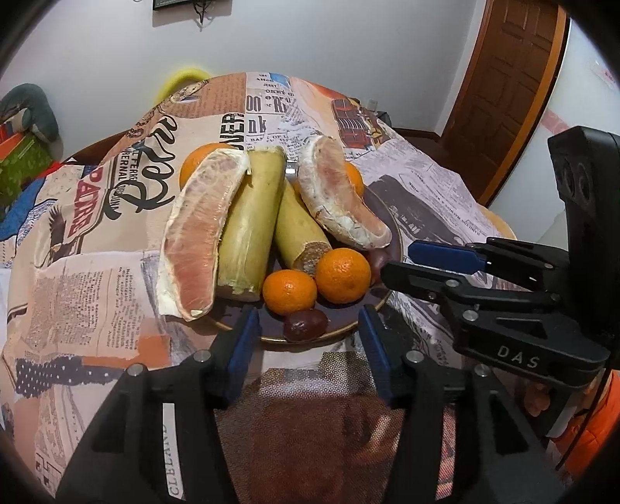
> Give me the direct distance from point [193, 283] to point [325, 429]. Measure in centimetres.
11.3
> Say how far point [481, 254] is from point [263, 356]. Measure in centimetres.
16.0
> distance camera point [369, 52]
Measure in centimetres.
112.6
> Could you estimate how far point [325, 429] is from the camera, in centimetres?
10.8
> Quick one: depth of point [481, 254], in centimetres?
13.4
> Find the distance between point [193, 283] and the camera. Measure in centimetres.
12.3
